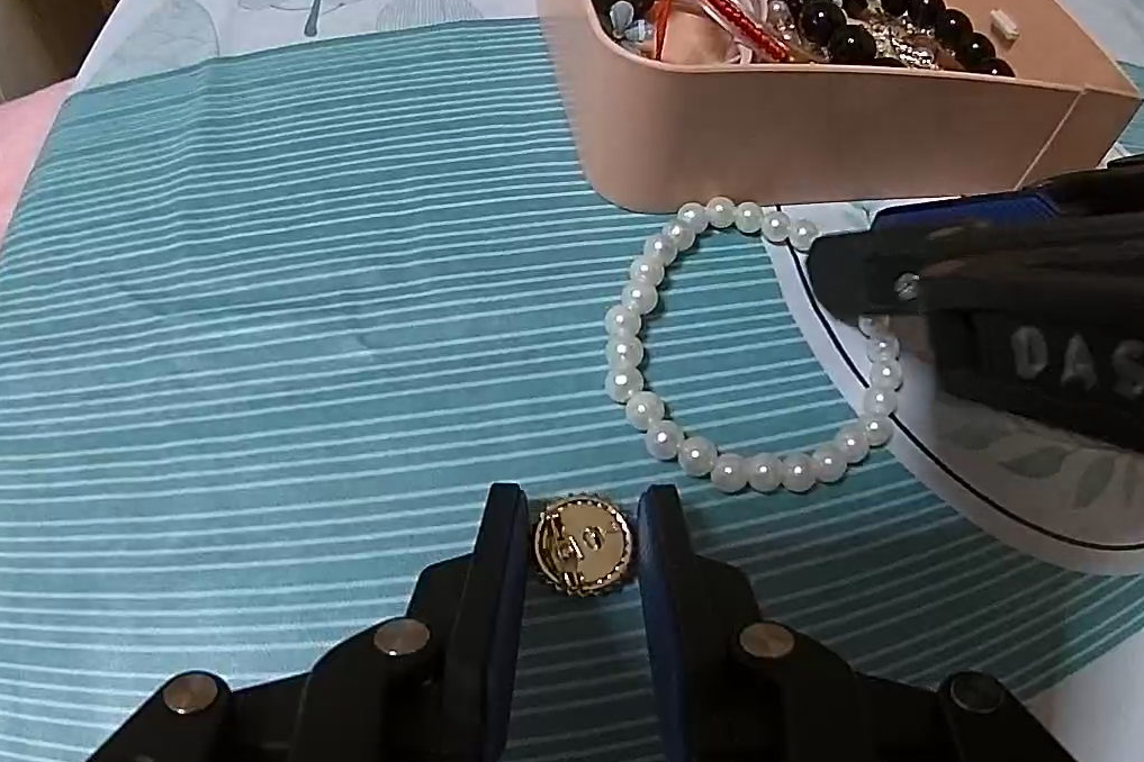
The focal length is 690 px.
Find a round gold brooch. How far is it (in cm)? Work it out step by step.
Position in the image: (582, 546)
Endpoints: (579, 495), (586, 597)
Apparent span = √((586 - 579)² + (597 - 495)²) = 102 px
Real span ≈ 1.9 cm
Depth = focal length × real span / apparent span = 690 × 1.9 / 102 = 12.9 cm
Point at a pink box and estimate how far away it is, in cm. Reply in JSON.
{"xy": [801, 136], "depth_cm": 15.4}
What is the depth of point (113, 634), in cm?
10.9
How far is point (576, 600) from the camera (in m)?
0.12
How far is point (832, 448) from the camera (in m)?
0.14
